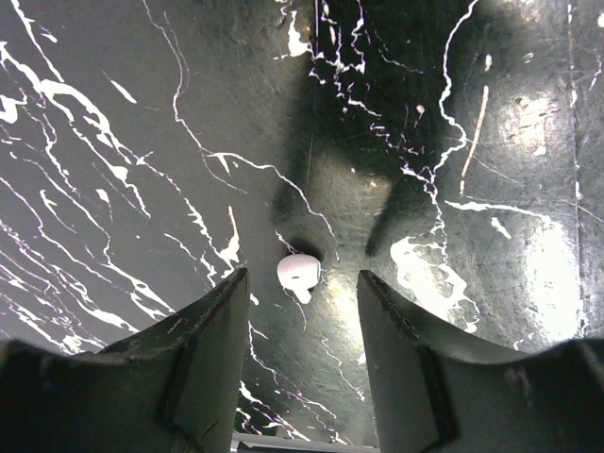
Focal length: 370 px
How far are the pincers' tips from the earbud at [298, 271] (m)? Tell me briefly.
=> Approximately 0.005 m.
